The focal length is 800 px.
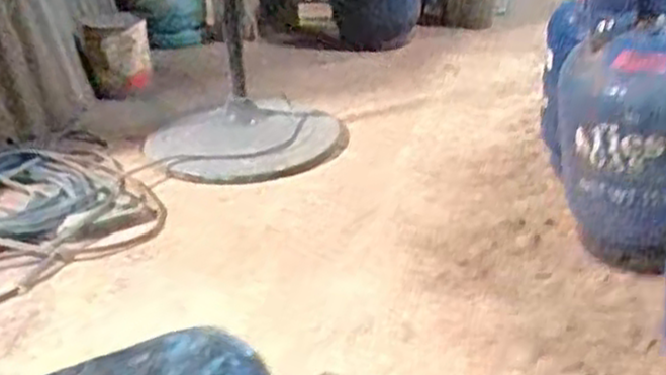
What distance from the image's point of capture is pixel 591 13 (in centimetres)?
151.5

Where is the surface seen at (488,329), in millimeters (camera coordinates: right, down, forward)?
(259, 235, 1317)

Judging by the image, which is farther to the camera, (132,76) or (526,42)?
(526,42)

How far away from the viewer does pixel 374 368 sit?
122.9 centimetres

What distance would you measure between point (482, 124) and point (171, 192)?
0.788 meters

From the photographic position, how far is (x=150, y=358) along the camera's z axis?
407mm

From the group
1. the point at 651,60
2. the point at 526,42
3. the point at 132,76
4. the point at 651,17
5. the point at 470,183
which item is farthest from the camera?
the point at 526,42

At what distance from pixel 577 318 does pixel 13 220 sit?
3.609 ft

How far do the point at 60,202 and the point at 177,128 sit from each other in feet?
1.395

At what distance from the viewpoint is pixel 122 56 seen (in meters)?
2.246

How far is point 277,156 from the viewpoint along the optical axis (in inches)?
74.79

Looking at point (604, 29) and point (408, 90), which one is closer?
point (604, 29)

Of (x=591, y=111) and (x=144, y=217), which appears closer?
(x=591, y=111)

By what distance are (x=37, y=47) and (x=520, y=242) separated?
1369 millimetres

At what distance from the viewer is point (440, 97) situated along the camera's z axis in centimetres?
227.6

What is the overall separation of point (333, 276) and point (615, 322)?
0.511m

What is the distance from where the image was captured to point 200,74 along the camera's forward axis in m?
2.335

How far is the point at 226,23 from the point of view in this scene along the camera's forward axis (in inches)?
109.37

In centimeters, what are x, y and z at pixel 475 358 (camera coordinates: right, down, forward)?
(22.4, 26.9, 124.9)

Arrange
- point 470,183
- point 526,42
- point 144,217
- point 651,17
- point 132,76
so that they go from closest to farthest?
point 651,17, point 144,217, point 470,183, point 132,76, point 526,42

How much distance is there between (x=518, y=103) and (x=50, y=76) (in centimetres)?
123.9

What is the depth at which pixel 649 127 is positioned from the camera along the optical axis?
1.264 meters

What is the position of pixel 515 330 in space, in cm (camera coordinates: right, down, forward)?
(30.5, 23.8, 131.9)
